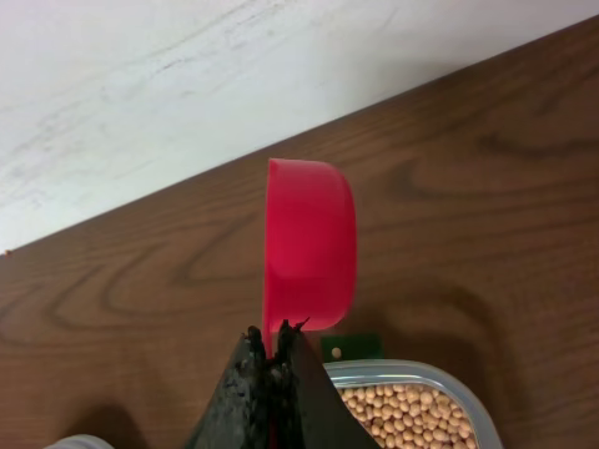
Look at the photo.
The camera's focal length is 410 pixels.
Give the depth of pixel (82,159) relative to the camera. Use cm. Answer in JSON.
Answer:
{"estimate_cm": 36.6}
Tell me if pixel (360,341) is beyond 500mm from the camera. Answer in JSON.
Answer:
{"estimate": false}
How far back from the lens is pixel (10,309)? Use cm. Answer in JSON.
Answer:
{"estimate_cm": 49.3}
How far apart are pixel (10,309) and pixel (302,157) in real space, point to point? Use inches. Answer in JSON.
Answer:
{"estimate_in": 17.0}
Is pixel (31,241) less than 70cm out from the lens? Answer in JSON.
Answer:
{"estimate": true}
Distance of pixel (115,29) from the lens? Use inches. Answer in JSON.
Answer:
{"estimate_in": 9.7}
